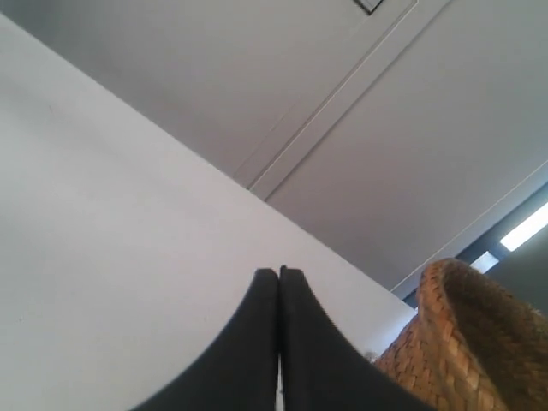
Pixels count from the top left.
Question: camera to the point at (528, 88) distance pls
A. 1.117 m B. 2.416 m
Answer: A

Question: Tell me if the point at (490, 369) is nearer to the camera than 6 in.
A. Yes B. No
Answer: B

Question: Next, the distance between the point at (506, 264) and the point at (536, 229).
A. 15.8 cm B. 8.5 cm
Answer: A

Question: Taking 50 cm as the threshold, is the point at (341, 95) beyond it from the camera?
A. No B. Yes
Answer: B

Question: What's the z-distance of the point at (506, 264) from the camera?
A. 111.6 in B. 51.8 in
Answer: B

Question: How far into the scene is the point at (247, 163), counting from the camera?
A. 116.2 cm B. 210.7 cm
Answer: A

